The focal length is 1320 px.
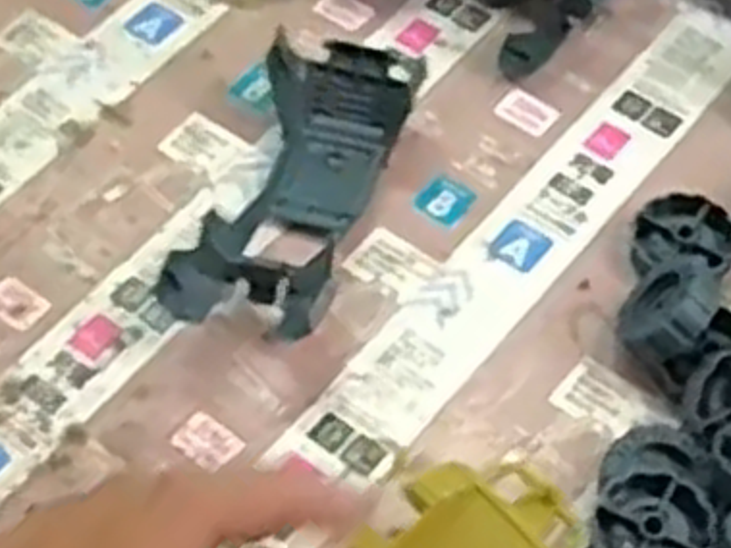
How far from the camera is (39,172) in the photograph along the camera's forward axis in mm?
540

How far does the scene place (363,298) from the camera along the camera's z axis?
49.4cm

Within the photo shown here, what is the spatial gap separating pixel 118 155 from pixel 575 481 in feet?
0.74

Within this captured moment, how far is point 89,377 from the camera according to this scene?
48.0 centimetres

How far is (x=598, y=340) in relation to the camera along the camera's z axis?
0.48m

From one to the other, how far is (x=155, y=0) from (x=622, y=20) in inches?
7.87

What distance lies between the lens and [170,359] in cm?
48.5

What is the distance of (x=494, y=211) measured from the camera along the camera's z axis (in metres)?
0.52

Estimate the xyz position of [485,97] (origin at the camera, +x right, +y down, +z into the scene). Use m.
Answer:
(0.049, -0.071, 0.548)

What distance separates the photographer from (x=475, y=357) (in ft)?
1.56

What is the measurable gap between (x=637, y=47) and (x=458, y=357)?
17.1 centimetres

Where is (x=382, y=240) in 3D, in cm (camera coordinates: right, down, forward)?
(0.7, -1.2, 50.9)

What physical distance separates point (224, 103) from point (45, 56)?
0.08 meters

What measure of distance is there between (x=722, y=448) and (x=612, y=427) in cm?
4.2

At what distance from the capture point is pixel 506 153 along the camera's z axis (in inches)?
20.88

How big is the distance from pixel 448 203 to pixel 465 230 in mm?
14

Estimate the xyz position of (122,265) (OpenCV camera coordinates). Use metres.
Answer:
(-0.091, -0.003, 0.510)

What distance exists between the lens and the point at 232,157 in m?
0.54
